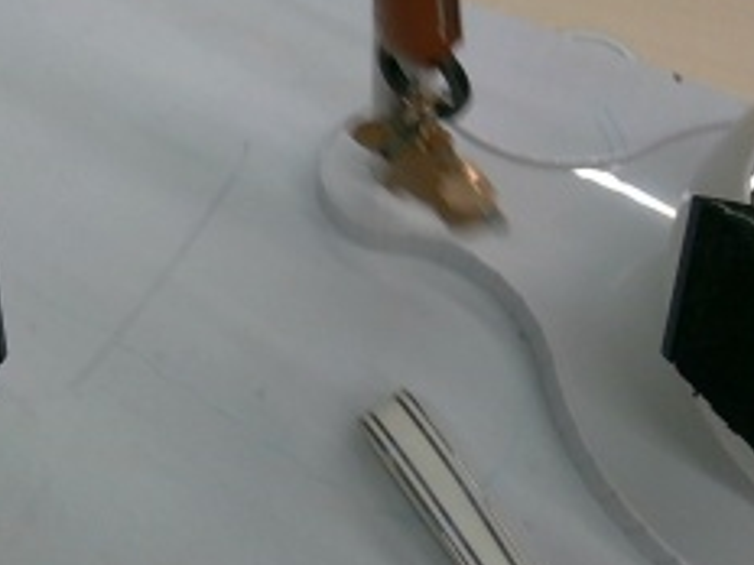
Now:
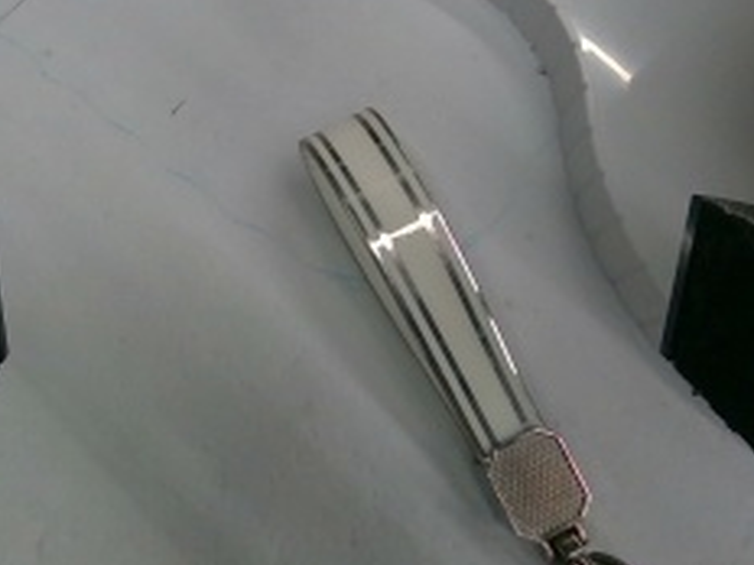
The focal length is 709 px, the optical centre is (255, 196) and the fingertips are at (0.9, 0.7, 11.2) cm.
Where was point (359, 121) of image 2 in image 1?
[398, 402]
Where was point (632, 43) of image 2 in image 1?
[582, 318]
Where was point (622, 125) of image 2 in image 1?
[584, 383]
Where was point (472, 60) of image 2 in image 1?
[469, 331]
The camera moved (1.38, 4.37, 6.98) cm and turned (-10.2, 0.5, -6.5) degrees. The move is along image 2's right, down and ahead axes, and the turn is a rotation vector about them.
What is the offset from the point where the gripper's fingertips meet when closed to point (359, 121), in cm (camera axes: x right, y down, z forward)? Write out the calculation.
Match in image 1: (398, 402)
Lens distortion: small
With the camera's turn undone = (398, 402) rotated by (10.2, -0.5, 6.5) degrees = (370, 284)
Disparity in y = 284 - 121 = 163 px
Pixels from centre = 284 - 196 = 88 px
Depth = (focal length * move down - pixels from centre * move ahead) / disparity = (709 * 4.37 - 88 * 6.98) / 163 = (3098.33 - 614.24) / 163 = 2484.09 / 163 = 15.2 cm
Right of the camera = (x - centre x) * depth / focal length = (359 - 255) * 15.2 / 709 = 2.2 cm
Down from the camera = (y - centre y) * depth / focal length = (121 - 196) * 15.2 / 709 = -1.6 cm
Offset = (right, down, depth) - fingertips = (2.2, -1.6, 15.2) - (0.9, 0.7, 11.2) = (1.3, -2.3, 4.0) cm
Between the fingers? no
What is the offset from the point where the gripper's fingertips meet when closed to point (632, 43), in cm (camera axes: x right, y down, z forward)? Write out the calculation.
Match in image 1: (582, 318)
Lens distortion: small
With the camera's turn undone = (582, 318) rotated by (10.2, -0.5, 6.5) degrees = (560, 226)
Disparity in y = 226 - 43 = 183 px
Pixels from centre = 226 - 196 = 30 px
Depth = (focal length * move down - pixels from centre * move ahead) / disparity = (709 * 4.37 - 30 * 6.98) / 183 = (3098.33 - 209.4) / 183 = 2888.93 / 183 = 15.8 cm
Right of the camera = (x - centre x) * depth / focal length = (632 - 255) * 15.8 / 709 = 8.4 cm
Down from the camera = (y - centre y) * depth / focal length = (43 - 196) * 15.8 / 709 = -3.4 cm
Offset = (right, down, depth) - fingertips = (8.4, -3.4, 15.8) - (0.9, 0.7, 11.2) = (7.5, -4.1, 4.6) cm
Between the fingers? no
